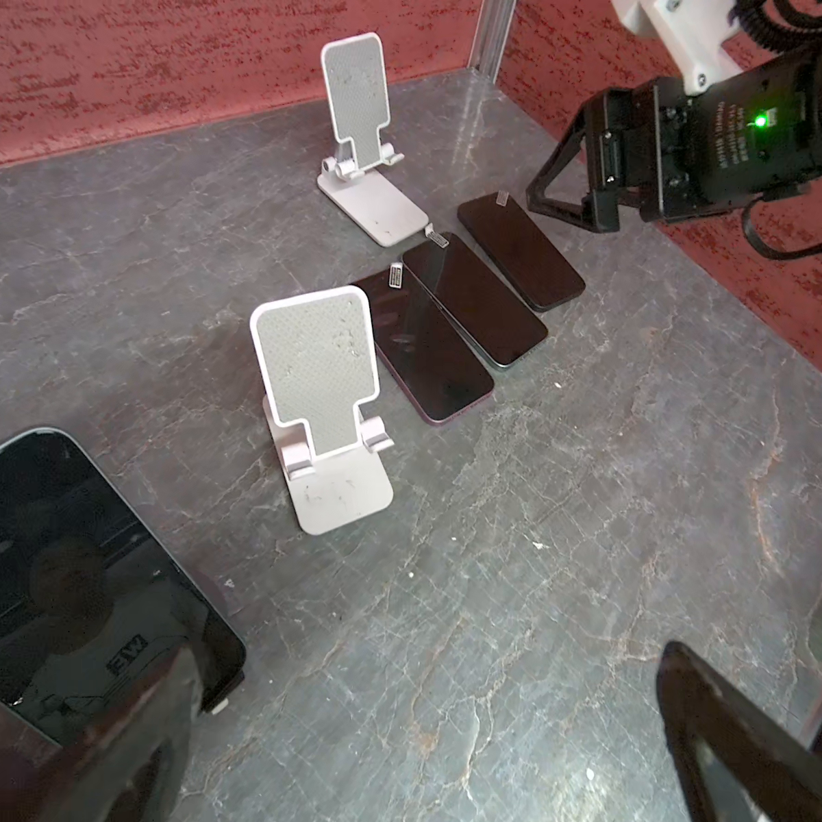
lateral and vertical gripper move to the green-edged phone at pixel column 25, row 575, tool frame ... 15.0cm to the left, 4.2cm down.
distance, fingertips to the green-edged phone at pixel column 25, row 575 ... 16.8cm.
